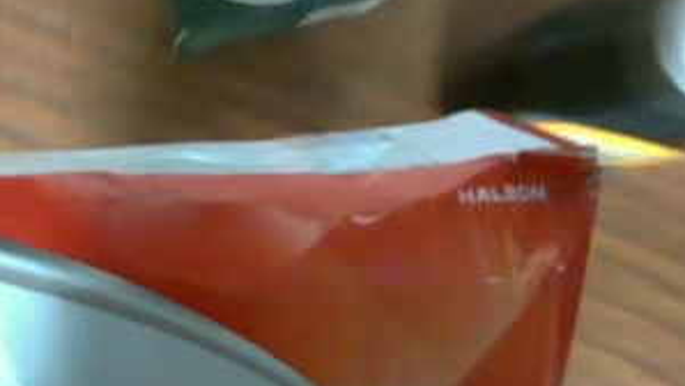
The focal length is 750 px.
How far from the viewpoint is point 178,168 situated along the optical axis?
64mm

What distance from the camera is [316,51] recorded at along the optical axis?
231 mm

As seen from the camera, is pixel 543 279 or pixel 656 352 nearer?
pixel 543 279

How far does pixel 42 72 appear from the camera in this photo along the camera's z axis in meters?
0.209

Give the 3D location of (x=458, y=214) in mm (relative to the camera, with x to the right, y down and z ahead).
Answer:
(10, 2, 68)

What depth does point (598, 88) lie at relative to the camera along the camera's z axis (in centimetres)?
17.5

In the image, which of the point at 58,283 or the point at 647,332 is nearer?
the point at 58,283

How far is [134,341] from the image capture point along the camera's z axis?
0.189 feet

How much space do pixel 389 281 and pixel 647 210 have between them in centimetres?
21.3

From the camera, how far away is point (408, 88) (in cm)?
23.8

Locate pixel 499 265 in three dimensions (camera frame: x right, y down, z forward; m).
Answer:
(0.014, 0.007, 0.069)

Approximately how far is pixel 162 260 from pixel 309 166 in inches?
0.64

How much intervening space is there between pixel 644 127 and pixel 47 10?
0.521 ft

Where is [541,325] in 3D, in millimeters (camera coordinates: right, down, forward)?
(18, 12, 71)

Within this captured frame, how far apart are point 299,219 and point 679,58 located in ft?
0.381

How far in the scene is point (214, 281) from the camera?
2.34 inches

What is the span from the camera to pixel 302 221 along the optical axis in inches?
2.48

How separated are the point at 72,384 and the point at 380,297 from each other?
0.027 m

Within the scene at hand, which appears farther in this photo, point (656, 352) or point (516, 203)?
point (656, 352)

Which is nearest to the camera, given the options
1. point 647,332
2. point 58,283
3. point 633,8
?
point 58,283

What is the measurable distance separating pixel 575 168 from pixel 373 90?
0.166 meters

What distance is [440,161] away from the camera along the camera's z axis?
6.9cm

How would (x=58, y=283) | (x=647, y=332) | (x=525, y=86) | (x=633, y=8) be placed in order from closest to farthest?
(x=58, y=283) → (x=633, y=8) → (x=525, y=86) → (x=647, y=332)
